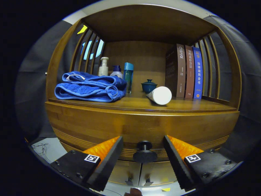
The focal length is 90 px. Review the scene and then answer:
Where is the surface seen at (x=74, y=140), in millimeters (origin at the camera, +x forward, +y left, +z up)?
(155, 137, -108)

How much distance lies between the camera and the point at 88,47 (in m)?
0.319

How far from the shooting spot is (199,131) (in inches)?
4.60

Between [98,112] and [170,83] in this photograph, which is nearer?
[98,112]

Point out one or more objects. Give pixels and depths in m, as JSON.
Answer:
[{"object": "small teal lidded cup", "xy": [148, 85], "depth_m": 0.359}, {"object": "drawer", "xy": [142, 128], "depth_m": 0.129}, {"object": "folded blue towel", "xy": [90, 87], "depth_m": 0.180}, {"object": "white tube", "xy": [160, 95], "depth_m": 0.158}]

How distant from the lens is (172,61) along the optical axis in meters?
0.334

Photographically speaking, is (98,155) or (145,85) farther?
(145,85)

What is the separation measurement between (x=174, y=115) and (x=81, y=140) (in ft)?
0.651

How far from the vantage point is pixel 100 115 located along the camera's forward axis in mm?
136

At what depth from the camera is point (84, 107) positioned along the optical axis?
0.151 metres

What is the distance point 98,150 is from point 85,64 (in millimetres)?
393

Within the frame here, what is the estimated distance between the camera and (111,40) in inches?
17.42

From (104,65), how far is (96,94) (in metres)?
0.246

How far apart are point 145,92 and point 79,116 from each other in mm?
299

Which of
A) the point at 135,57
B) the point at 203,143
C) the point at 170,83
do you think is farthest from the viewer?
the point at 135,57

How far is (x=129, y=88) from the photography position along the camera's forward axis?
1.179ft

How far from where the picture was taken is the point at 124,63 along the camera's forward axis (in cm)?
46.7

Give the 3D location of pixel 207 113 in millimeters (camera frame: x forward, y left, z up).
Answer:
(116, -140, -32)
